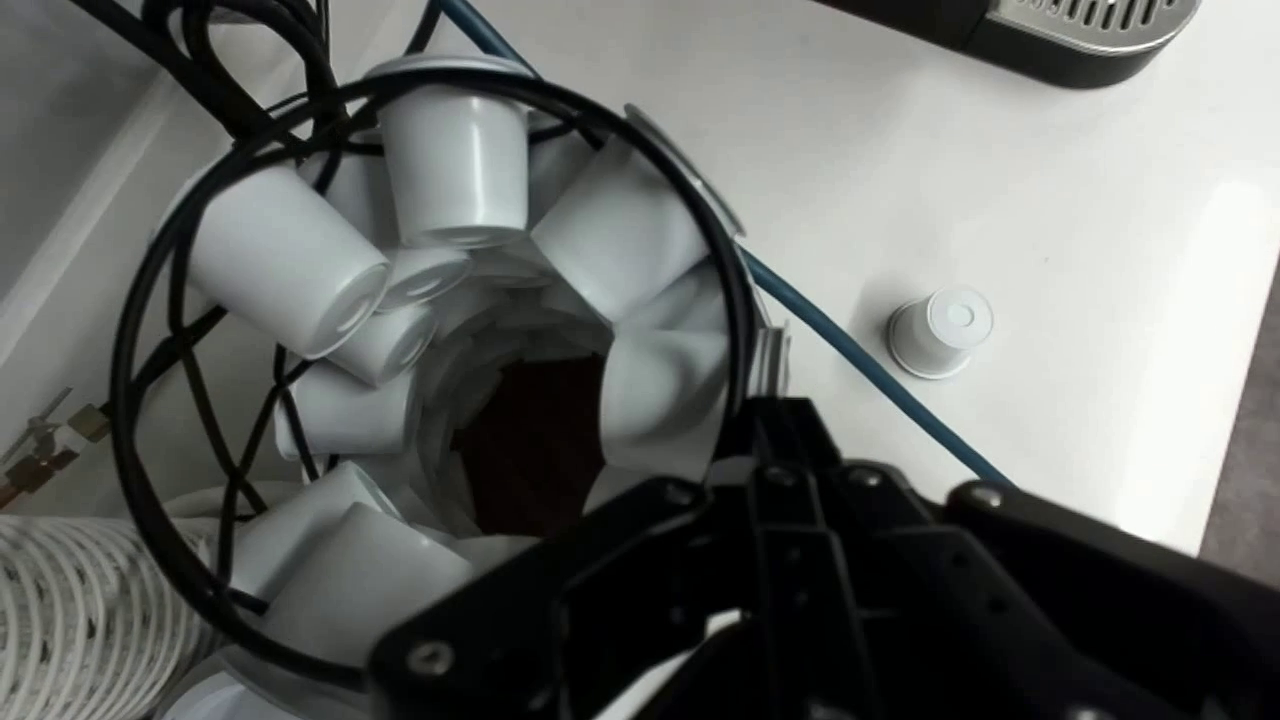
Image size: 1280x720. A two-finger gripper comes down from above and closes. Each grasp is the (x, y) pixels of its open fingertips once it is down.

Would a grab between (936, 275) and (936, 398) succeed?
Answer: Yes

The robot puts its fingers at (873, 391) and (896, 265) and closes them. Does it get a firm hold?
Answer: No

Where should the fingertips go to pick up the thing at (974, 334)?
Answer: [[894, 295], [973, 381]]

